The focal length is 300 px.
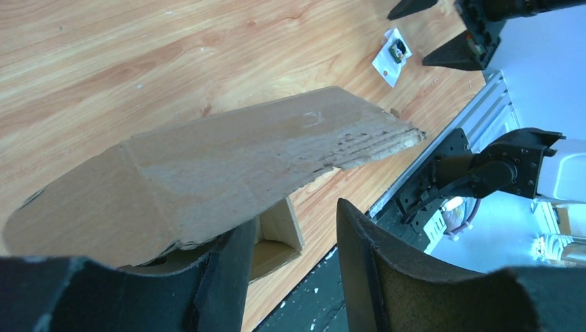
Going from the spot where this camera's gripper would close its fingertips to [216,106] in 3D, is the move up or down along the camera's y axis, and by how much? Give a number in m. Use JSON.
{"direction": "up", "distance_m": 0.077}

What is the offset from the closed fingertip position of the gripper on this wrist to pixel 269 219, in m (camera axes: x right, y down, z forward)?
(-0.027, 0.031, 0.138)

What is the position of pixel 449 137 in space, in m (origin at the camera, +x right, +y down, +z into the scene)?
(0.246, -0.050, 0.484)

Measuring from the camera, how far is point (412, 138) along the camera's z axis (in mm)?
163

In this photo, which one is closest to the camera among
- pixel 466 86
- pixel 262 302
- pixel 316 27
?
pixel 262 302

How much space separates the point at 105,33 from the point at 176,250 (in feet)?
0.789

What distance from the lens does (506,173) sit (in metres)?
0.345

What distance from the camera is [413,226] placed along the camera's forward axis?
1.397ft

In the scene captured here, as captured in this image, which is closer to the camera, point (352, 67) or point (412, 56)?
point (352, 67)

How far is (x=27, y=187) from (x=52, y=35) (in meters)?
0.115

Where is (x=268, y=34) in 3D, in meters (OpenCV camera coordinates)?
(-0.032, -0.145, 0.322)

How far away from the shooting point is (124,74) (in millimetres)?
247

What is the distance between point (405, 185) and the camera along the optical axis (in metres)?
0.424

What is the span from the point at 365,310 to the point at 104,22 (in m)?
0.285

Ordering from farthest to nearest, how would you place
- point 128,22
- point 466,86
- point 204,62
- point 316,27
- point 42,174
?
1. point 466,86
2. point 316,27
3. point 204,62
4. point 128,22
5. point 42,174

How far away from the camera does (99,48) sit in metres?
0.238

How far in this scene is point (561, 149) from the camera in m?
0.321

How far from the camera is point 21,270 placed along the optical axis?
32mm

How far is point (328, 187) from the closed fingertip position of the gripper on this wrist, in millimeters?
211

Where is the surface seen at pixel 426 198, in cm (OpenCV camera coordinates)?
(18.8, 4.3, 43.8)

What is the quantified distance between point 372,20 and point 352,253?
0.392 meters

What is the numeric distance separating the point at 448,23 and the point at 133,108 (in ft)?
1.687

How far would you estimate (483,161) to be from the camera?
37.2 cm

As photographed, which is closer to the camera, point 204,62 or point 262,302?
point 204,62

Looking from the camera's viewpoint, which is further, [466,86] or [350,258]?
[466,86]

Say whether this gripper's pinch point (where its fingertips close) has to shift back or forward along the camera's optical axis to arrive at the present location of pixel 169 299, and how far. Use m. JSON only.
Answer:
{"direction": "back", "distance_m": 0.100}

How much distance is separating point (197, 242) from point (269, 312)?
25.8 centimetres
